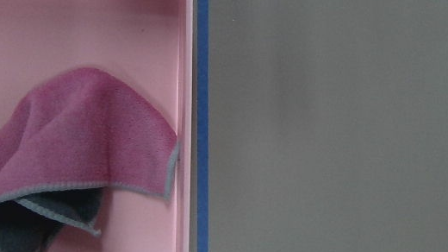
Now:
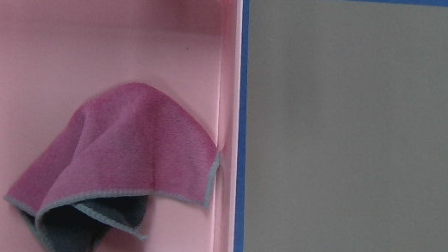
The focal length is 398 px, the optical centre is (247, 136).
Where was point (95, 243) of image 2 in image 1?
[48, 240]
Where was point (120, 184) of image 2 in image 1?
[68, 176]
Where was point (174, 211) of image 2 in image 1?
[133, 203]
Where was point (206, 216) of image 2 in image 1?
[167, 207]
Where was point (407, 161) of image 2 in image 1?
[376, 144]
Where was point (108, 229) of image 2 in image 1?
[60, 224]
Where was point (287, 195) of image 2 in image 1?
[252, 183]
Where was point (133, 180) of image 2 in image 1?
[82, 172]
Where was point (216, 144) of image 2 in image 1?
[176, 132]
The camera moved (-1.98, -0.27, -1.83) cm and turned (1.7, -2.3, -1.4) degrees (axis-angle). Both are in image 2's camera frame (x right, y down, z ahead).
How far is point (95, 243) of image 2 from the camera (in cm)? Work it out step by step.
Match in image 1: (48, 240)
Lens distortion: small
Without the rotation = (48, 240) rotated by (-1.7, 2.3, 1.4) degrees = (64, 246)
Shift in x = 64 - 95 = -31 px
Pixels from centre = 64 - 247 = -183 px
Depth = (focal length · move right - pixels from centre · move ahead) / shift = (398 · (-1.98) - (-183) · (-1.83)) / (-31) = (-788.04 - 334.89) / (-31) = -1122.93 / (-31) = 36.2 cm
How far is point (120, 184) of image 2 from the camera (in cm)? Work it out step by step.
Match in image 1: (68, 176)
Lens distortion: small
Without the rotation = (68, 176) rotated by (-1.7, 2.3, 1.4) degrees = (85, 183)
Shift in x = 85 - 120 = -35 px
Pixels from centre = 85 - 247 = -162 px
Depth = (focal length · move right - pixels from centre · move ahead) / shift = (398 · (-1.98) - (-162) · (-1.83)) / (-35) = (-788.04 - 296.46) / (-35) = -1084.5 / (-35) = 31.0 cm
